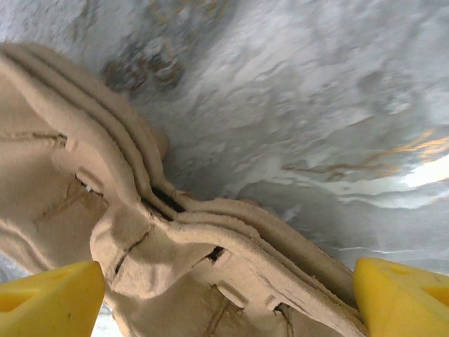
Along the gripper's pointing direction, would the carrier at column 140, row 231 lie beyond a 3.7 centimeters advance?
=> no
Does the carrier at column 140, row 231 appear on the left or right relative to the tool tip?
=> left
